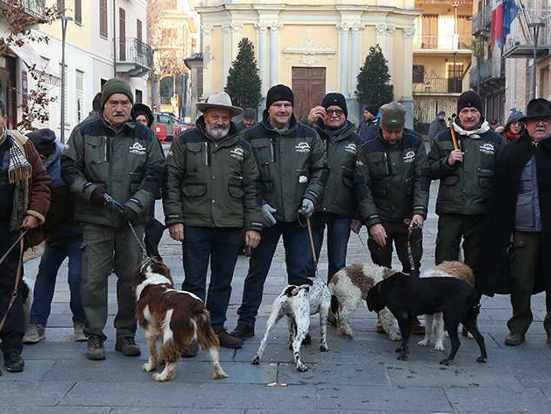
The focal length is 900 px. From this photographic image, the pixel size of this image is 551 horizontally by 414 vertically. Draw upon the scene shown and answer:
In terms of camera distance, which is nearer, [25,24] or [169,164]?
[169,164]

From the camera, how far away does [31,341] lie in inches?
291

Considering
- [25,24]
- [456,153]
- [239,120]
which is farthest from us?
[25,24]

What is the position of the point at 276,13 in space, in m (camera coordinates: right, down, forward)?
(0.06, -10.32, 48.90)

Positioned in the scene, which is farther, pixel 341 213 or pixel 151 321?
pixel 341 213

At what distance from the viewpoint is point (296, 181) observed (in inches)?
295

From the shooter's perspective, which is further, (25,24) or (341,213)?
(25,24)

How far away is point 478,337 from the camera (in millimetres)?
6815

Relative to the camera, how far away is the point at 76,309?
761 cm

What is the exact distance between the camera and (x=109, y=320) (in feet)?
27.0

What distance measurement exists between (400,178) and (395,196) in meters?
0.17

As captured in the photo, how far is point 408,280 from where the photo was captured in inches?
272

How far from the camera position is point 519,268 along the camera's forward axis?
295 inches

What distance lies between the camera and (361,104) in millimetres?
47693

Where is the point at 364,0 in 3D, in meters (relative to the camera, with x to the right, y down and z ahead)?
(4.85, -11.13, 49.28)

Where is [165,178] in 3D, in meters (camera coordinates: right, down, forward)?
(-0.88, -0.22, 7.24)

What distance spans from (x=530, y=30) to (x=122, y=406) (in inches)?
1380

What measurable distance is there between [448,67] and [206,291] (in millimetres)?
56831

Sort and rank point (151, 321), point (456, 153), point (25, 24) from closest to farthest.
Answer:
point (151, 321)
point (456, 153)
point (25, 24)

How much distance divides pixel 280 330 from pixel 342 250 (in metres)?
0.91

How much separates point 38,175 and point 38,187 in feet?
0.28

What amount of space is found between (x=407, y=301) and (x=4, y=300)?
9.98 feet

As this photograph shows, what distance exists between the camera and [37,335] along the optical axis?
744 centimetres
